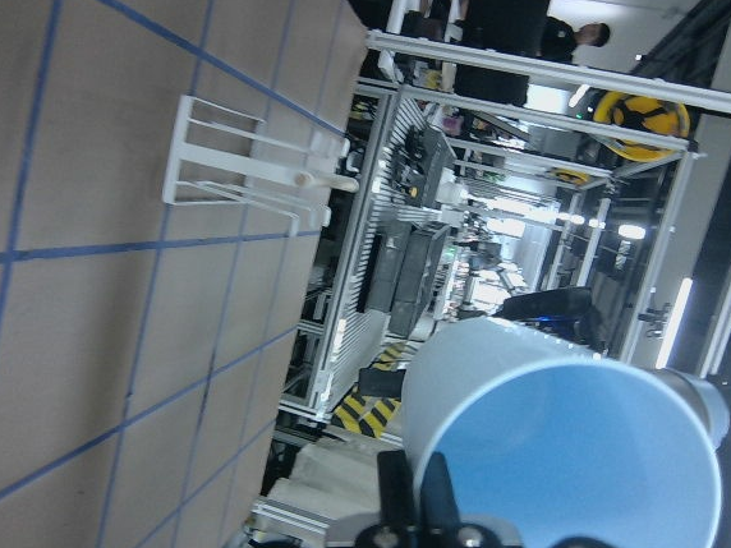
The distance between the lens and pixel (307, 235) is 1.337 meters.
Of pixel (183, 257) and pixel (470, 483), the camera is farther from pixel (183, 257).
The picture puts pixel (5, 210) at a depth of 0.485 meters.
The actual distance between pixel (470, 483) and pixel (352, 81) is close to 1.246 meters.
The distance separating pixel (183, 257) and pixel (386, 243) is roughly 1.349 meters.
